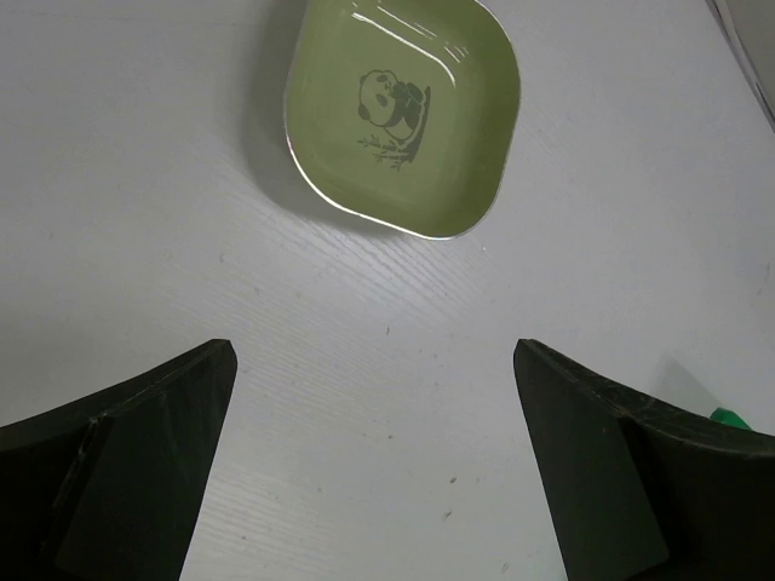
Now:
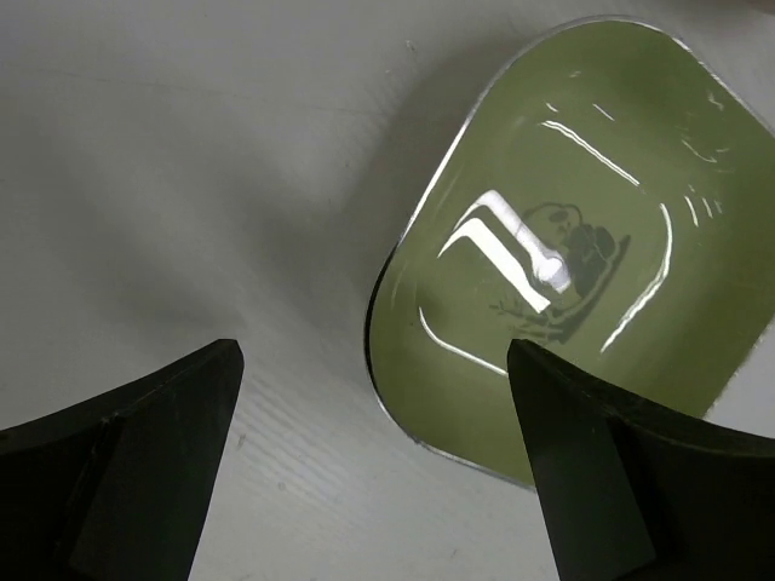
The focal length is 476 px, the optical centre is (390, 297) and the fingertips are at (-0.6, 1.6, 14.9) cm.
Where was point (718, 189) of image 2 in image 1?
[461, 39]
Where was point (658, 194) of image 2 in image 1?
[434, 53]
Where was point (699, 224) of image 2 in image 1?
[461, 62]
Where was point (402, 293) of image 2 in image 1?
[300, 136]
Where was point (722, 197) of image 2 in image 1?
[465, 44]
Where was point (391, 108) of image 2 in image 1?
[260, 19]
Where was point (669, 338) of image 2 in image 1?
[473, 147]
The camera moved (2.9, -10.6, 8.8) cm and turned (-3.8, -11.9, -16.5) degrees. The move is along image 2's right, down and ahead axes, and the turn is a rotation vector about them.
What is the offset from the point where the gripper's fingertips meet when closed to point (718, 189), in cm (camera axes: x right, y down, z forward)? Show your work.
Match in image 1: (461, 39)
Lens distortion: small
Without the rotation = (461, 39) rotated by (3.8, 11.9, 16.5) degrees = (656, 26)
Shift in y = 26 - 189 = -163 px
Pixels from centre = 26 - 297 = -271 px
Depth = (focal length * move down - pixels from centre * move ahead) / shift = (476 * (-10.6) - (-271) * 8.8) / (-163) = (-5045.6 - (-2384.8)) / (-163) = -2660.8 / (-163) = 16.3 cm
Right of the camera ≈ 11.4 cm
Down from the camera ≈ -3.8 cm
Offset = (right, down, depth) - fingertips = (11.4, -3.8, 16.3) - (-0.6, 1.6, 14.9) = (12.0, -5.4, 1.4) cm
Between the fingers? no
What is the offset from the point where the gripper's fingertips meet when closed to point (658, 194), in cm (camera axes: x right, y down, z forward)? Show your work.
Match in image 1: (434, 53)
Lens distortion: small
Without the rotation = (434, 53) rotated by (3.8, 11.9, 16.5) degrees = (620, 36)
Shift in y = 36 - 194 = -158 px
Pixels from centre = 36 - 297 = -261 px
Depth = (focal length * move down - pixels from centre * move ahead) / shift = (476 * (-10.6) - (-261) * 8.8) / (-158) = (-5045.6 - (-2296.8)) / (-158) = -2748.8 / (-158) = 17.4 cm
Right of the camera = (x - centre x) * depth / focal length = (658 - 390) * 17.4 / 476 = 9.8 cm
Down from the camera = (y - centre y) * depth / focal length = (194 - 297) * 17.4 / 476 = -3.8 cm
Offset = (right, down, depth) - fingertips = (9.8, -3.8, 17.4) - (-0.6, 1.6, 14.9) = (10.4, -5.4, 2.5) cm
Between the fingers? no
